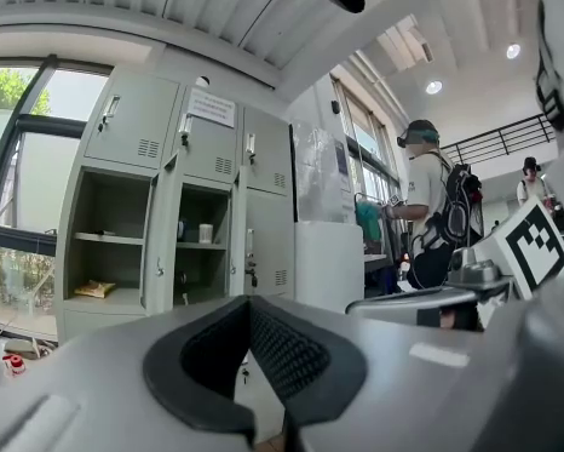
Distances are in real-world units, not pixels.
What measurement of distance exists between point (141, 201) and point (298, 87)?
6.197ft

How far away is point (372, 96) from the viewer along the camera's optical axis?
425.9cm

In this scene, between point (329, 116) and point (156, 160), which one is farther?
point (329, 116)

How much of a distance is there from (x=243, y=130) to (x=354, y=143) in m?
3.26

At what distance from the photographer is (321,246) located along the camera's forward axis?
948 mm

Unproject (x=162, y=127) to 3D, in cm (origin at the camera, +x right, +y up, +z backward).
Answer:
(-43.4, 36.2, -52.8)

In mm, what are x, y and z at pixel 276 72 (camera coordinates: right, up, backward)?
(-3, 1645, -1582)

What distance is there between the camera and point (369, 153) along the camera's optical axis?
3.90 m

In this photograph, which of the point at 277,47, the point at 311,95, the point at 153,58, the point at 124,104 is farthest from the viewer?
the point at 311,95

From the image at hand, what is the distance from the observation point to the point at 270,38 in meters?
1.22

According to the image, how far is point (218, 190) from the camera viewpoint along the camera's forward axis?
676 millimetres

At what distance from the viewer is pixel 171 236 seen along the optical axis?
0.33 m

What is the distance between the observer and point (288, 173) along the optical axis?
93.3 cm

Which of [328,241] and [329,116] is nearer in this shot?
[328,241]

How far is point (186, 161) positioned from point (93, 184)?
407 millimetres

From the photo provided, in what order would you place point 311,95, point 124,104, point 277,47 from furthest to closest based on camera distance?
1. point 311,95
2. point 277,47
3. point 124,104

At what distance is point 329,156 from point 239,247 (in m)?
1.09

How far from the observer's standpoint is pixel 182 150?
0.35m

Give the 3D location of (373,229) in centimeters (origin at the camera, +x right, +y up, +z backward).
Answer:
(117.3, -6.0, -228.7)

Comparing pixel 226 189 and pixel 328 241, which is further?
pixel 328 241

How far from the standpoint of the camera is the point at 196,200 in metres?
0.79

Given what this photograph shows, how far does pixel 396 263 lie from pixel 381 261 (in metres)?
0.77

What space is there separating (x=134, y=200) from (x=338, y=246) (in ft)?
3.53
